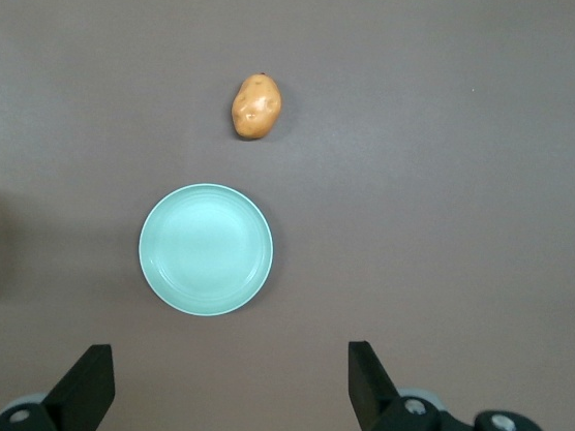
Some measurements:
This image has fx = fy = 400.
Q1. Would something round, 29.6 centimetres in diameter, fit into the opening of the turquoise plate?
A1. No

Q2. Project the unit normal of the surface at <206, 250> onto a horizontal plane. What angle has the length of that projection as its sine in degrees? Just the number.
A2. 0

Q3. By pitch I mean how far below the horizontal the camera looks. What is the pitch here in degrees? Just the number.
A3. 83

